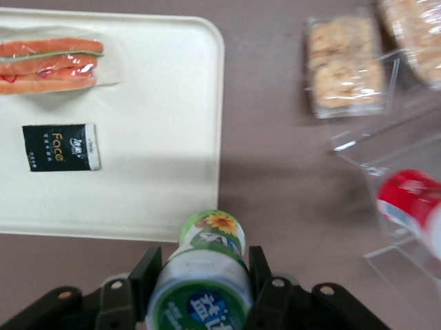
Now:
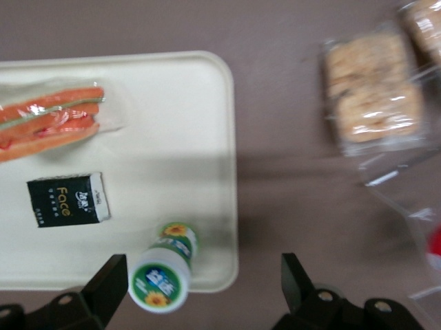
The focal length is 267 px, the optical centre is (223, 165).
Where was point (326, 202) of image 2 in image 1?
[300, 166]
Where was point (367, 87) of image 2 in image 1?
[340, 60]
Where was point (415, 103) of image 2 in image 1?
[377, 76]
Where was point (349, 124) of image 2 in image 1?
[322, 90]
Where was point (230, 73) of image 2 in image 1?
[222, 40]
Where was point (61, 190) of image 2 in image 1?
[56, 135]
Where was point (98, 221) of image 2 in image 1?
[89, 168]
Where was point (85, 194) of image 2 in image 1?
[79, 141]
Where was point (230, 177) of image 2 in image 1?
[215, 136]
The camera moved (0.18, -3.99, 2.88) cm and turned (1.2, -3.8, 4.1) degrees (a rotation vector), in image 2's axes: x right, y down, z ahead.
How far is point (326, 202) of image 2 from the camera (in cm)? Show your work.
Same point in image 1: (300, 166)
Lens distortion: small
Corrected for the turn = (300, 166) rotated by (-1.2, 3.8, -4.1) degrees = (320, 165)
Disparity in y = 165 - 202 = -37 px
Pixels from centre = 165 - 165 = 0 px
Depth = (focal length * move down - pixels from centre * move ahead) / disparity = (267 * (-3.99) - 0 * 2.88) / (-37) = (-1065.33 - 0) / (-37) = -1065.33 / (-37) = 28.8 cm
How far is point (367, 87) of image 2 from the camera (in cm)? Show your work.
Same point in image 1: (340, 60)
Lens distortion: small
Corrected for the turn = (340, 60) rotated by (-1.2, 3.8, -4.1) degrees = (353, 54)
Disparity in y = 54 - 87 = -33 px
Pixels from centre = 54 - 165 = -111 px
Depth = (focal length * move down - pixels from centre * move ahead) / disparity = (267 * (-3.99) - (-111) * 2.88) / (-33) = (-1065.33 - (-319.68)) / (-33) = -745.65 / (-33) = 22.6 cm
